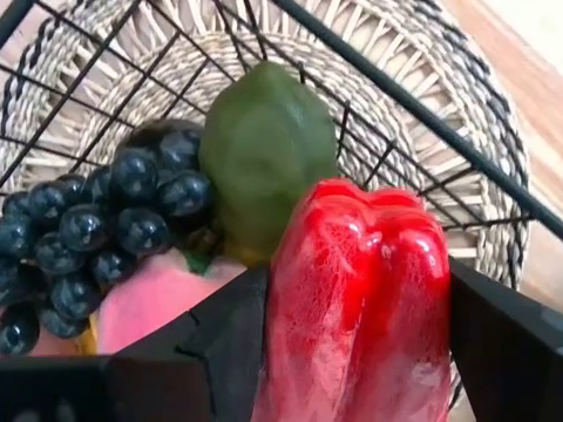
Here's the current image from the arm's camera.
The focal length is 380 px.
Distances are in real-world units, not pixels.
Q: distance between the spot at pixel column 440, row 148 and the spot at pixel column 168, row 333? 224 mm or so.
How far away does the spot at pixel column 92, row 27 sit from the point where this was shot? It's roughly 283 mm from the lens.
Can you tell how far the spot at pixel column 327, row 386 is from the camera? Somewhere near 88 mm.
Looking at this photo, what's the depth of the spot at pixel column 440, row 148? Roughly 242 mm from the viewpoint.
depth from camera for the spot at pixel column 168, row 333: 67 mm or so.
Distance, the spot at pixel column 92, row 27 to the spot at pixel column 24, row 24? Straight line: 54 mm.
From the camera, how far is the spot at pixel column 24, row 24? Around 295 mm.
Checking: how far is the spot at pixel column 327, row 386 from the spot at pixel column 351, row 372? Straight line: 6 mm.
